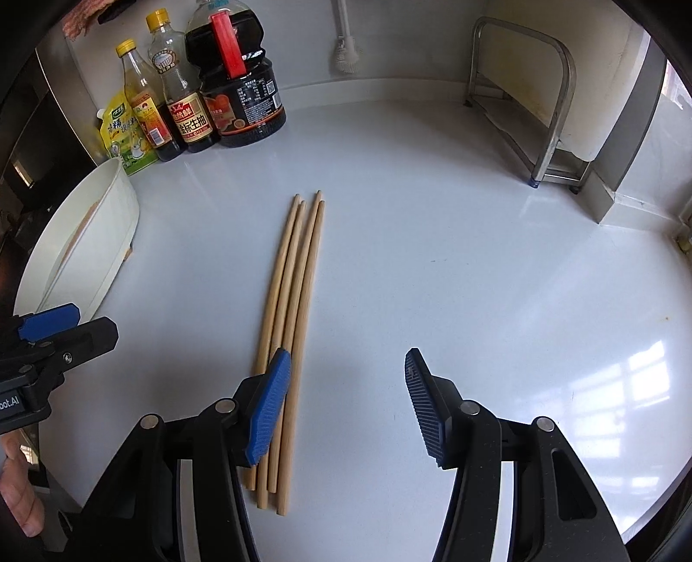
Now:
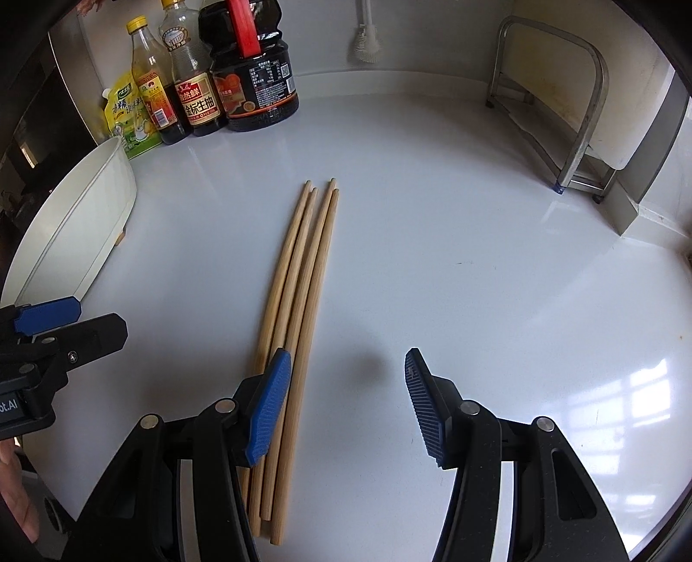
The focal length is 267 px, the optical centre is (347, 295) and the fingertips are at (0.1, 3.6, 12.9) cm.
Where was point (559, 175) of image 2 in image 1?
[533, 170]
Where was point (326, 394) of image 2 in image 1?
[322, 386]
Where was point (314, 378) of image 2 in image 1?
[310, 375]
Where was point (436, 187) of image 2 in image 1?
[415, 192]
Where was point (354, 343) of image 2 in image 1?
[346, 340]
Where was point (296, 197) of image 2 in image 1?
[288, 209]
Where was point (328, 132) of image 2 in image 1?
[314, 144]
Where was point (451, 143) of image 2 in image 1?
[429, 148]
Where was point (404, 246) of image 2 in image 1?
[385, 249]
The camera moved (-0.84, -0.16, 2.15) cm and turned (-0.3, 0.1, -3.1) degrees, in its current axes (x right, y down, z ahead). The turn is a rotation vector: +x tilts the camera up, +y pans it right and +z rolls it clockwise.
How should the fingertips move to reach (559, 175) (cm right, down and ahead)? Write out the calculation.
Match in image 1: (533, 170)
Lens distortion: too large to triangulate
Depth ~ 18.3 cm
Right of the camera ~ 21.2 cm
Down from the camera ~ -12.0 cm
Offset = (right, down, depth) - fingertips = (21.2, -12.0, 18.3) - (0.1, 3.6, 12.9) = (21.1, -15.6, 5.4) cm
Between the fingers? no
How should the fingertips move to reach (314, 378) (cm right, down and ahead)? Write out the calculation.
Match in image 1: (310, 375)
Lens distortion: small
With the camera's turn undone = (310, 375) rotated by (0.3, -0.1, 3.1) degrees = (305, 371)
Shift in x = 305 - 314 = -9 px, too small to triangulate
Depth ~ 13.5 cm
Right of the camera ~ -1.7 cm
Down from the camera ~ 4.4 cm
Offset = (right, down, depth) - fingertips = (-1.7, 4.4, 13.5) - (0.1, 3.6, 12.9) = (-1.8, 0.8, 0.6) cm
Between the fingers? yes
